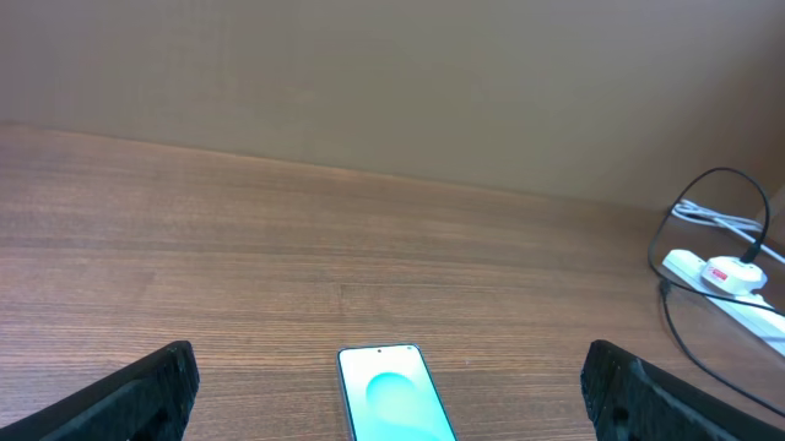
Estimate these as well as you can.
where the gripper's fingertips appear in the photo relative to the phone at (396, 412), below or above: above
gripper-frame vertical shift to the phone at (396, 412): 17 cm down
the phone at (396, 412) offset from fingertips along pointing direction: 12 cm
